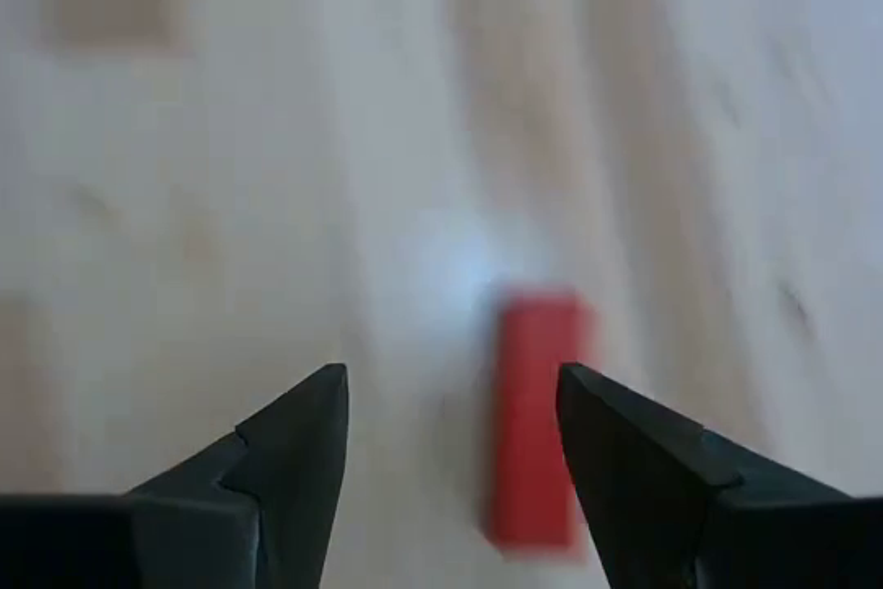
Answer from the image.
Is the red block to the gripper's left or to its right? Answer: right
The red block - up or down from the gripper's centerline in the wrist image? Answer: down
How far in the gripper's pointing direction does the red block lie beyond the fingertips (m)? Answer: approximately 0.033 m
